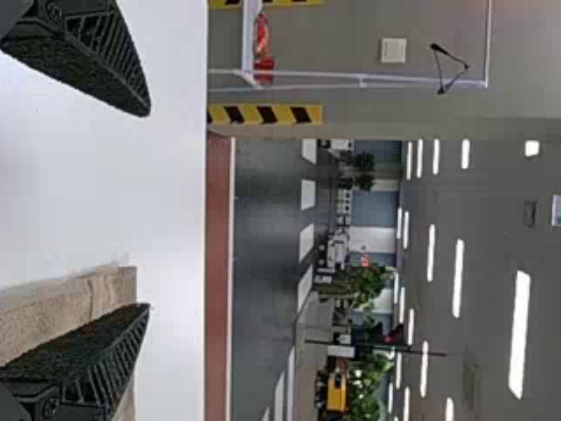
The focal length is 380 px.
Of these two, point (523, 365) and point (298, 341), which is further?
point (298, 341)

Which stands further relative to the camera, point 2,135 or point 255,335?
point 255,335

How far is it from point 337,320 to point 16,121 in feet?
32.612

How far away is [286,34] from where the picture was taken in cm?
209.0

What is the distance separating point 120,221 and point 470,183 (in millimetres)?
6146

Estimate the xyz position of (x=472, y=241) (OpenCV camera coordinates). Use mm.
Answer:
(2843, 454, 5461)

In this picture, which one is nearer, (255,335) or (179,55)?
(179,55)

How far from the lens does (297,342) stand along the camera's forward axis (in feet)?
21.439

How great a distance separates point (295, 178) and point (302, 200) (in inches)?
32.60

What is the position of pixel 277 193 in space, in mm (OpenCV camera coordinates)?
(-27, -215, 4891)

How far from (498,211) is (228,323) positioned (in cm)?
346.0

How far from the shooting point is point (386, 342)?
6.427 metres

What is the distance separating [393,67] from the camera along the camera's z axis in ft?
6.468

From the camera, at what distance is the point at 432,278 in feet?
26.836

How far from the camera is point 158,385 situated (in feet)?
1.438

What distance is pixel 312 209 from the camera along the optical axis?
819.4 cm

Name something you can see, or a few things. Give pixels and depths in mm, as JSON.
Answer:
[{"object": "towel", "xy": [113, 290], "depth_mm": 343}]

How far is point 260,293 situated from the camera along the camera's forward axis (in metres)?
4.241
